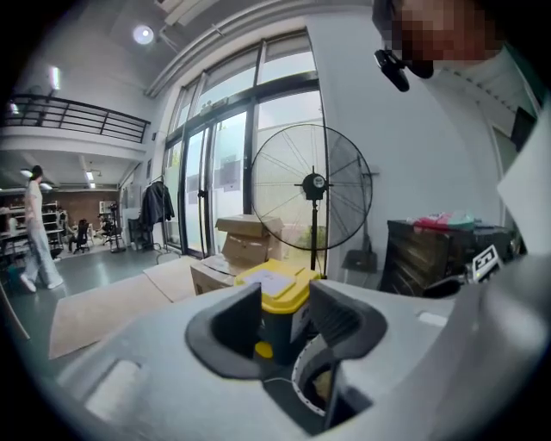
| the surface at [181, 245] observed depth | 209.1 cm |
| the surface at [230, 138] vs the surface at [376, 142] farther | the surface at [230, 138] |
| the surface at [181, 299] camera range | 97.7 cm |
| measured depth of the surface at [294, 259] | 149.6 cm |
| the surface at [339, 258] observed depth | 100.1 cm |
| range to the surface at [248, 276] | 62.1 cm |
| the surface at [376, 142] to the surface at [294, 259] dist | 143.3 cm |
